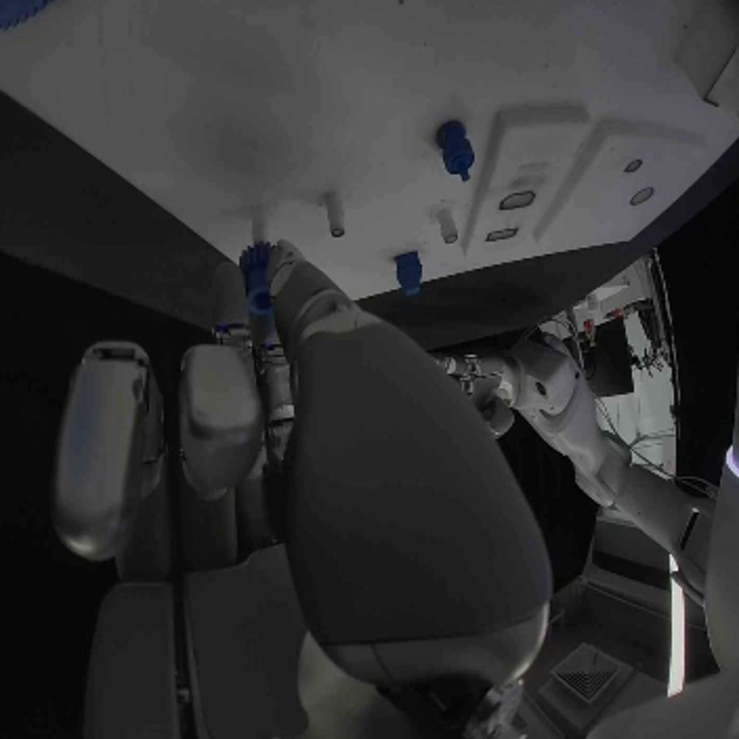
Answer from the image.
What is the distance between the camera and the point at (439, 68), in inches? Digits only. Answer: 3.2
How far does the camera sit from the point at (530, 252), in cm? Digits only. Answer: 24.1
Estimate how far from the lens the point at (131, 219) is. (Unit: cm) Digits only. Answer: 10.2
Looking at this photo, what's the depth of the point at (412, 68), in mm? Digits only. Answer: 79
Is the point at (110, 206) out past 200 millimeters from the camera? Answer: nope
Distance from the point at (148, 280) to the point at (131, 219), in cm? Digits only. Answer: 6.6
